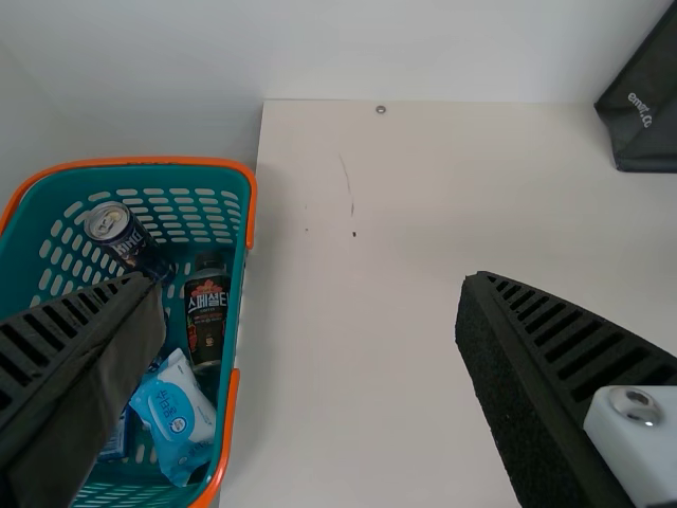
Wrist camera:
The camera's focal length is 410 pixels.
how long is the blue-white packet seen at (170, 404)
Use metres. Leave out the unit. 0.125
